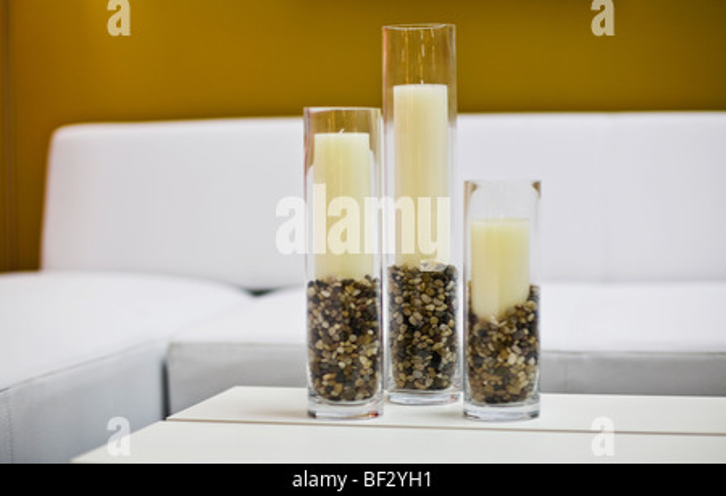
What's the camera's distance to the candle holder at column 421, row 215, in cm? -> 196.3 cm
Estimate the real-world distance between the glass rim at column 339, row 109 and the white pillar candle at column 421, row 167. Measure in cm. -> 16.0 cm
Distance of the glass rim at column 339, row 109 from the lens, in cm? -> 187.7 cm
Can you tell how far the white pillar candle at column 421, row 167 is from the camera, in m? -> 1.971 m
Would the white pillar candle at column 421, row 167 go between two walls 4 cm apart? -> no
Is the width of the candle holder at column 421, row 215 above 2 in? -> yes
